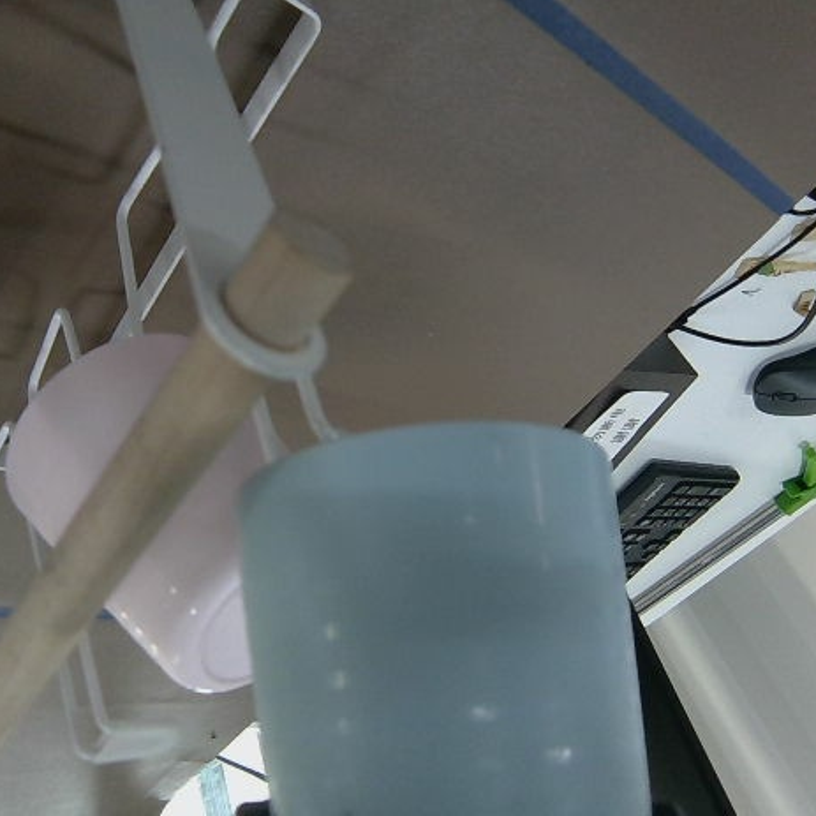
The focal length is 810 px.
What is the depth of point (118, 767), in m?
0.658
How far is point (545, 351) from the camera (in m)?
0.432
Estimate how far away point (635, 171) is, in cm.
35.8
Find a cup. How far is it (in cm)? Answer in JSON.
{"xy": [437, 596], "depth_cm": 11.7}
